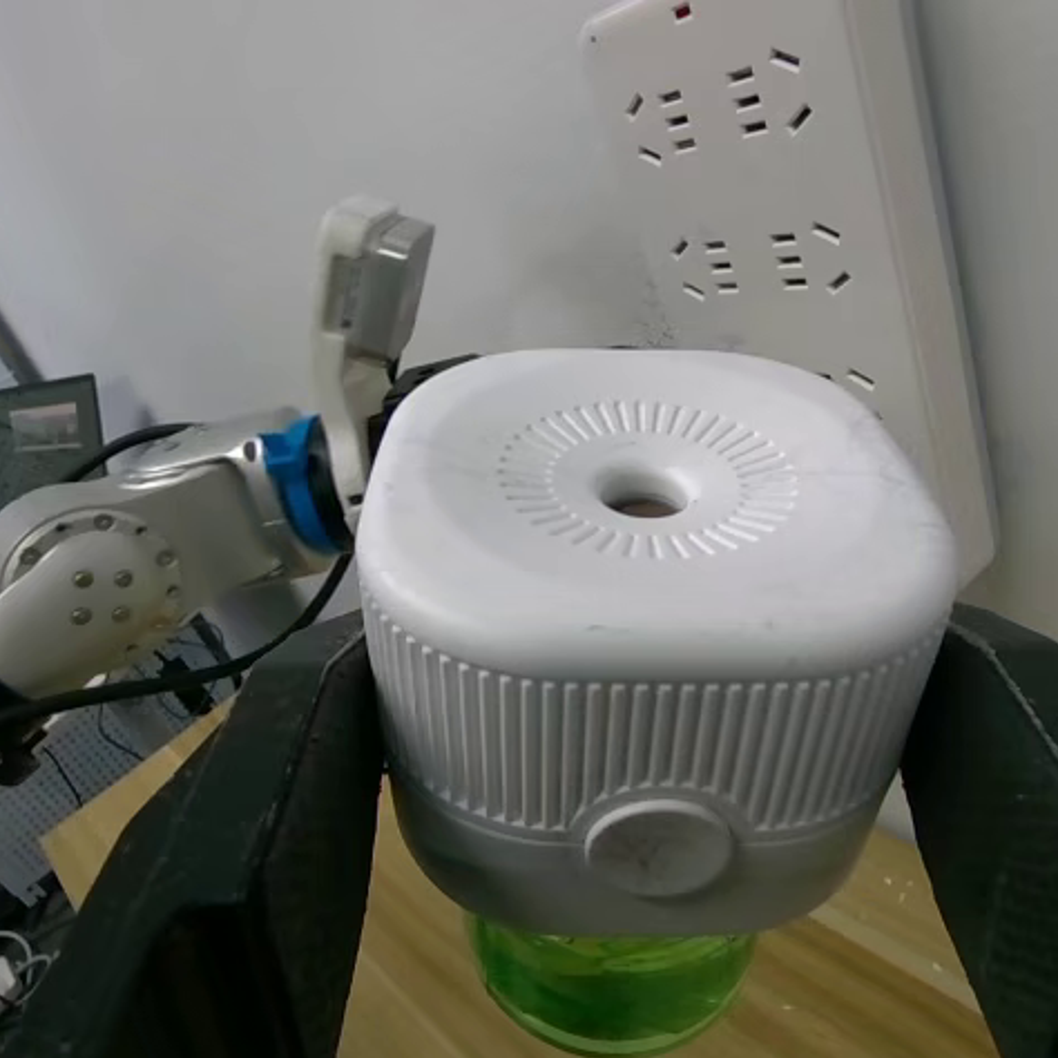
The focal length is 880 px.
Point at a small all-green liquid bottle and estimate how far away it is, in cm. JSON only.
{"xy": [614, 998], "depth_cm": 9.9}
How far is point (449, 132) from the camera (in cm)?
35.5
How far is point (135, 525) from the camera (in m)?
0.276
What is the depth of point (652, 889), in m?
0.079
